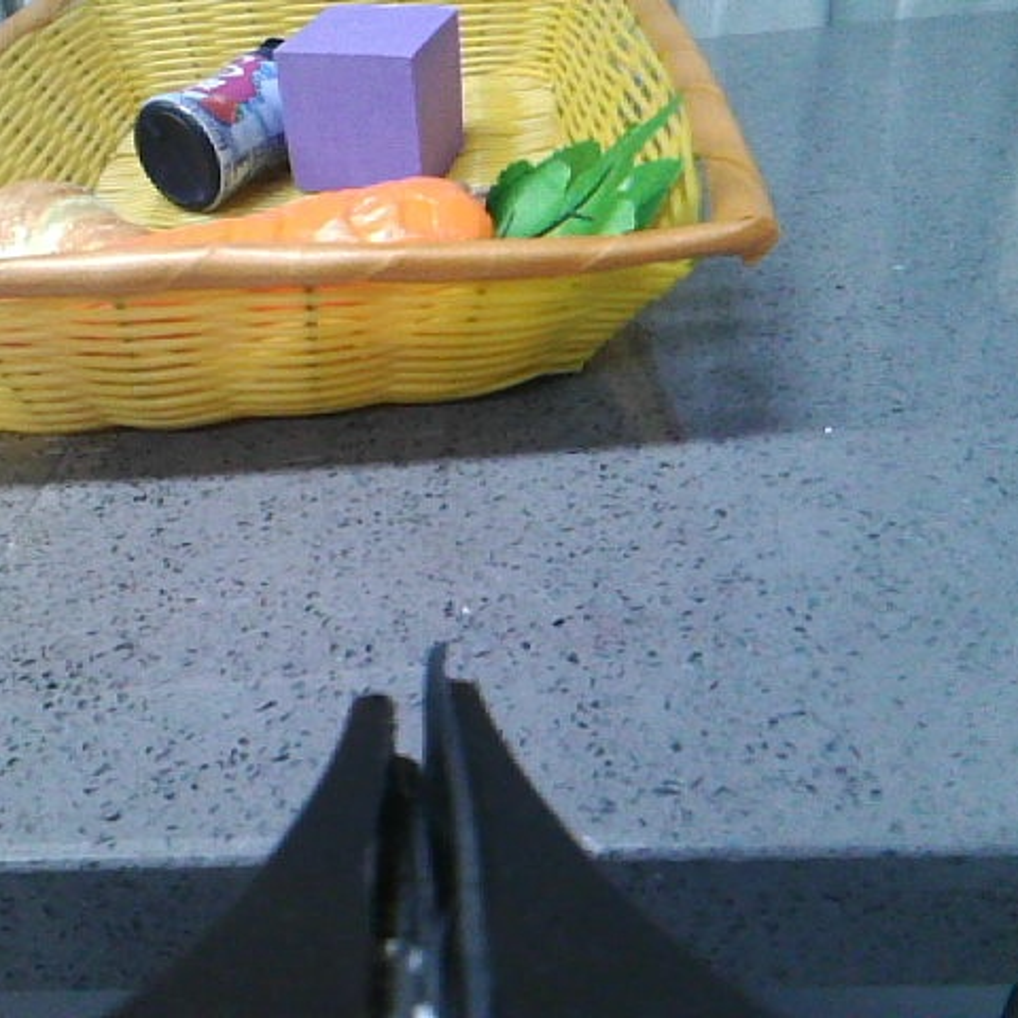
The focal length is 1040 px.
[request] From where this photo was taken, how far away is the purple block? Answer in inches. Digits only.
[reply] 16.3
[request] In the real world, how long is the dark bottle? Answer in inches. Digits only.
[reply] 2.6
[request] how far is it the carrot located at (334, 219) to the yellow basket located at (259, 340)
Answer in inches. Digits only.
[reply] 1.4
